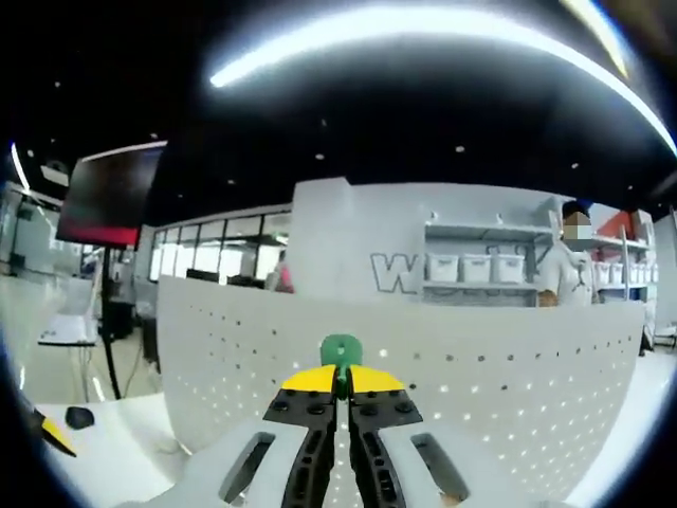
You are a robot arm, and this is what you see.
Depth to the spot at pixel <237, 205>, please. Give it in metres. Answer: The depth is 3.81 m.
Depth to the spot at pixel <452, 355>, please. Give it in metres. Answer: The depth is 0.14 m.
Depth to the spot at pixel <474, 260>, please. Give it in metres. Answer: The depth is 1.78 m.
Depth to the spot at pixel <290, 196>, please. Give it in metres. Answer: The depth is 3.43 m.
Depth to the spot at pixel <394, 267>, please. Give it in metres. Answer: The depth is 2.58 m.
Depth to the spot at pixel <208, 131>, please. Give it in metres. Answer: The depth is 1.98 m.
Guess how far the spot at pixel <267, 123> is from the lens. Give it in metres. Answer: Estimated at 1.98 m.
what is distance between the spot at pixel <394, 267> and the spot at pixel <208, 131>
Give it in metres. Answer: It comes to 2.79 m.
